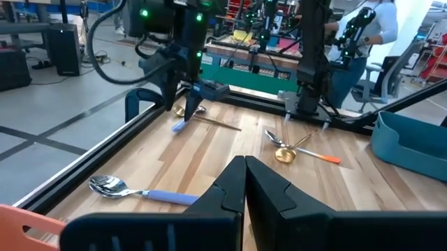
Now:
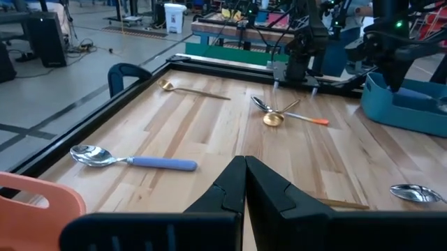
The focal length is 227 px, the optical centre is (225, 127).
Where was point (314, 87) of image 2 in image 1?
[325, 122]
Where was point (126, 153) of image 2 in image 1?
[140, 185]
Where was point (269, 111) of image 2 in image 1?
[281, 146]
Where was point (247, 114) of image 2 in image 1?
[259, 148]
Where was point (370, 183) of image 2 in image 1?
hidden
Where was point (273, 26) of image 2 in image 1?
[284, 52]
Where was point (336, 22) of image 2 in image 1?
[346, 52]
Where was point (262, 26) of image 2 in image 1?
[273, 51]
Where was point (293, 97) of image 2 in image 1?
[304, 131]
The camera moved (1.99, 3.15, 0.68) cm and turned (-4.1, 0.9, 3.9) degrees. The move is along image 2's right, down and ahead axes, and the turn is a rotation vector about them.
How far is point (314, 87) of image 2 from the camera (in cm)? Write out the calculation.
In image 1: (325, 122)
Lens distortion: small
Corrected for the turn = (325, 122) rotated by (4.1, -0.9, -3.9) degrees = (320, 99)
Disparity in y = 99 − 87 = 12 px
Pixels from centre = 99 − 127 = -28 px
Depth = (focal length × move down − pixels from centre × move ahead) ÷ disparity = (227 × 3.15 − (-28) × 0.68) ÷ 12 = (715.05 − (-19.04)) ÷ 12 = 734.09 ÷ 12 = 61.2 cm
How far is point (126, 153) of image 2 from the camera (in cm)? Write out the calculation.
In image 1: (140, 185)
Lens distortion: small
Corrected for the turn = (140, 185) rotated by (4.1, -0.9, -3.9) degrees = (141, 174)
Disparity in y = 174 − 153 = 21 px
Pixels from centre = 174 − 127 = 47 px
Depth = (focal length × move down − pixels from centre × move ahead) ÷ disparity = (227 × 3.15 − 47 × 0.68) ÷ 21 = (715.05 − 31.96) ÷ 21 = 683.09 ÷ 21 = 32.5 cm
